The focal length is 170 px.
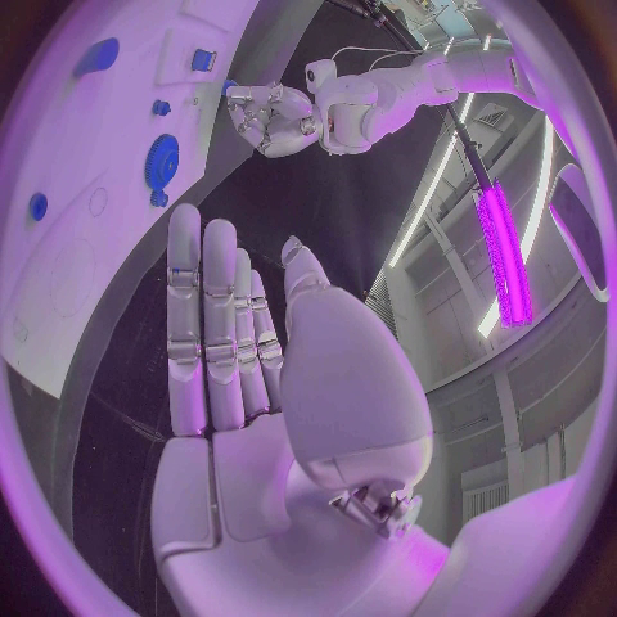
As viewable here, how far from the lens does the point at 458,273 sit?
67.75 inches

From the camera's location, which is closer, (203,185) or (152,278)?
(203,185)

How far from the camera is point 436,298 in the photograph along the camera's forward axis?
239.1 centimetres

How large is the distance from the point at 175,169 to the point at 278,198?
0.92m

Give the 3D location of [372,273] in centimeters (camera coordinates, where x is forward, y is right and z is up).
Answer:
(136.9, 57.5, 23.4)

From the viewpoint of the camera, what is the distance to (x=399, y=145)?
90.2cm

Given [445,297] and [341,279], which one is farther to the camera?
[445,297]

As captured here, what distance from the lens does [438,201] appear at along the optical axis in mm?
2488

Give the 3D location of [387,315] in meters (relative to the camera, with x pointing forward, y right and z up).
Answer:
(1.742, 0.909, -0.064)

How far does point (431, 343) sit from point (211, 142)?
3065 millimetres

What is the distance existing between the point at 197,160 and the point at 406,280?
119.94 inches

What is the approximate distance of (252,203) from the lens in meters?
0.99

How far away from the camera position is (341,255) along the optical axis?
125.2cm

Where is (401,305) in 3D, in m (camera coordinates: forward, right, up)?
(2.144, 1.342, 0.032)

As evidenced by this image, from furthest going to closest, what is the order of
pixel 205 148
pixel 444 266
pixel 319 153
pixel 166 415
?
pixel 444 266 > pixel 319 153 > pixel 166 415 > pixel 205 148

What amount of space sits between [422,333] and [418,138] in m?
2.07

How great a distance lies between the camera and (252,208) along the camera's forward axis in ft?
3.29

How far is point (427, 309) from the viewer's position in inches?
98.98

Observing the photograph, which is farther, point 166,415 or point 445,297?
point 445,297

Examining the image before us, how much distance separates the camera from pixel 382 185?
1032mm

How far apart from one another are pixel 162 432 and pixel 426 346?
9.415ft

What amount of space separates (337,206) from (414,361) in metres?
1.70

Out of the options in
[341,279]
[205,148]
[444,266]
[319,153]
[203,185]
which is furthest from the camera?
[444,266]
